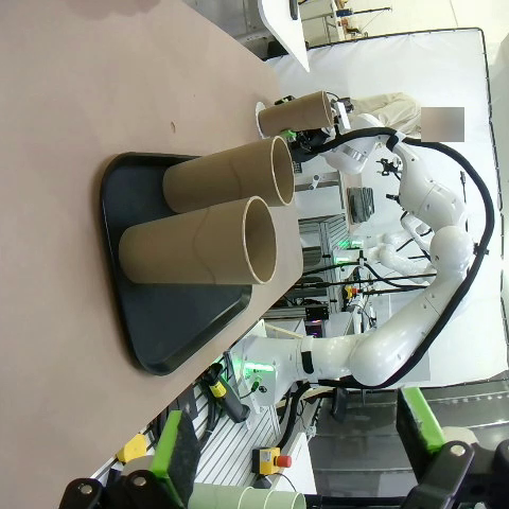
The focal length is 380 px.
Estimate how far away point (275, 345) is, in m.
0.960
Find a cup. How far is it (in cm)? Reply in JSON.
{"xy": [218, 244], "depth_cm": 33.8}
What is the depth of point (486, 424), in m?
3.632
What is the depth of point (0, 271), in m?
0.243
